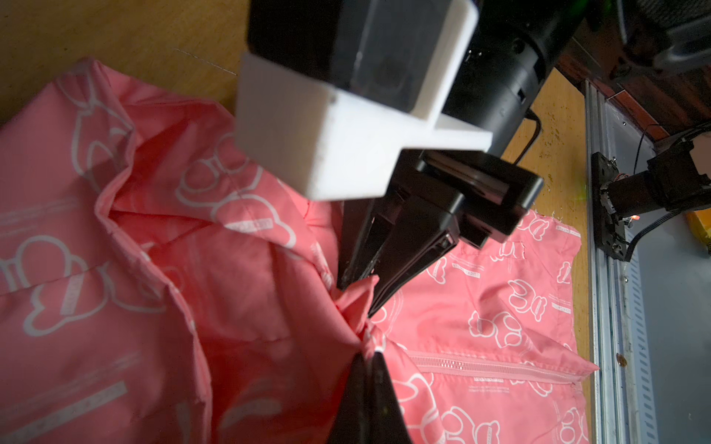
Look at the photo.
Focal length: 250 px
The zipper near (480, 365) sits 23 cm from the camera.
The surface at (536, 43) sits 12 cm from the camera.
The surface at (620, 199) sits 43 cm from the camera.
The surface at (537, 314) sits 28 cm from the camera.
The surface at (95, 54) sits 19 cm from the camera.
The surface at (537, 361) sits 26 cm from the camera.
